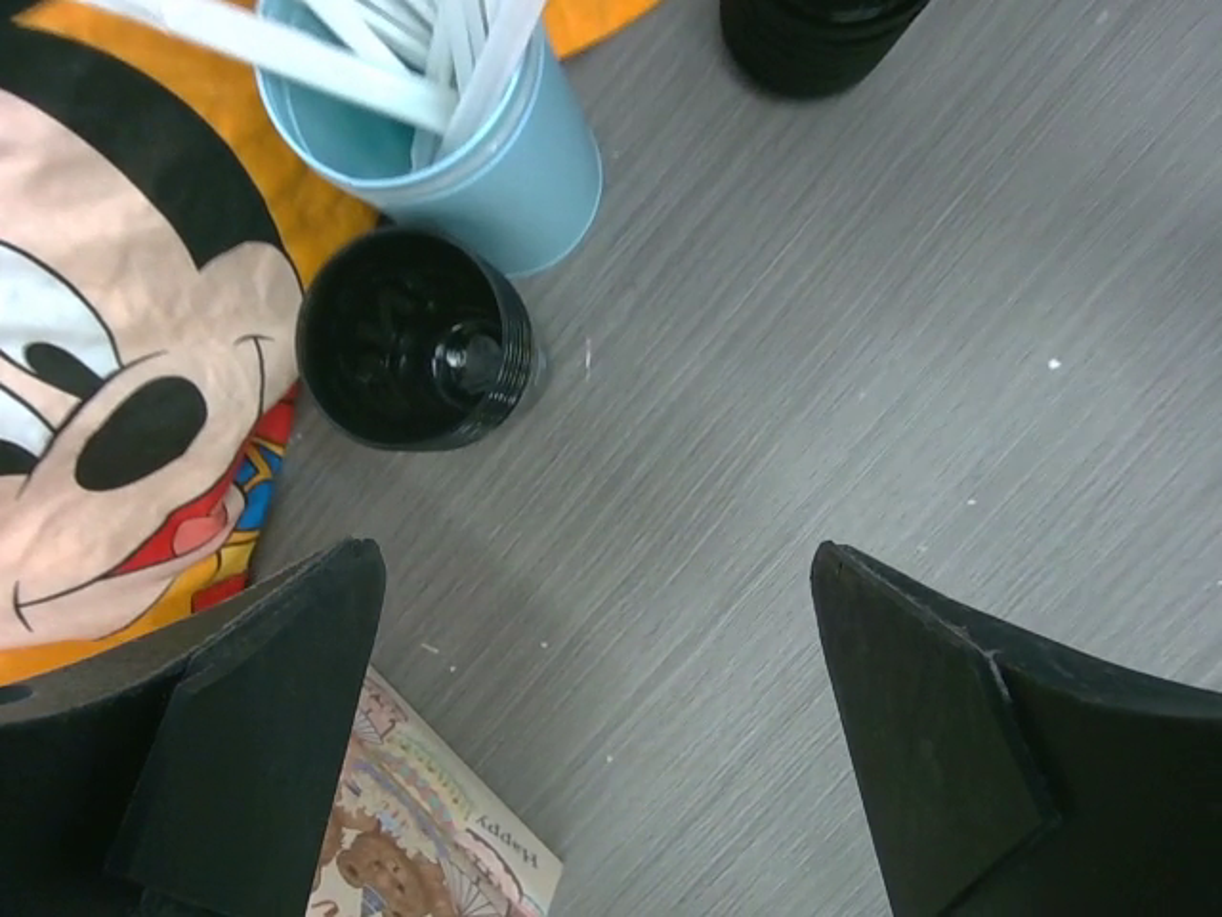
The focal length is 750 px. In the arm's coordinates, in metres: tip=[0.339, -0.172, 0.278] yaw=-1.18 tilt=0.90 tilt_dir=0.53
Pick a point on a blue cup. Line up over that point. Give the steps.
Blue cup: pixel (487, 163)
Where the gripper would land: (681, 502)
Offset right in the picture ~ -0.062 m
Offset up in the picture ~ 0.130 m
Picture right, in the arm's axes = (cos(yaw), sin(yaw)) = (cos(-1.18), sin(-1.18)) = (0.381, -0.925)
Picture up, in the arm's axes = (-sin(yaw), cos(yaw)) = (0.925, 0.381)
Move = offset right * picture right + offset up * picture up = -0.062 * (0.381, -0.925) + 0.130 * (0.925, 0.381) = (0.097, 0.107) m
Goal = tip + move = (0.339, -0.172) + (0.097, 0.107) = (0.436, -0.065) m
Length of the move = sqrt(0.097**2 + 0.107**2) = 0.144 m
Already lined up (within 0.02 m)? 0.144 >= 0.02, so no
